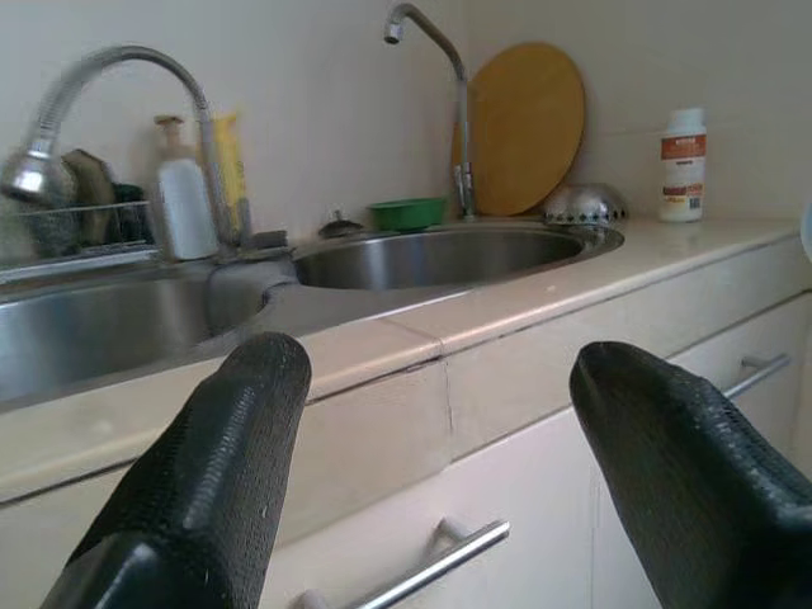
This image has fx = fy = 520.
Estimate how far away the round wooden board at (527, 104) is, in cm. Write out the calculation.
True size: about 28.1 cm
Edge pixels: (524, 43), (534, 207)
Apparent size = sqrt((534 - 524)^2 + (207 - 43)^2) = 164 px
Distance from the camera = focal length * true size / apparent size = 520 * 28.1 / 164 = 89.1 cm
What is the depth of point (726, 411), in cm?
6.9
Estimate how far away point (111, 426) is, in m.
0.239
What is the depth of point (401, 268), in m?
0.850
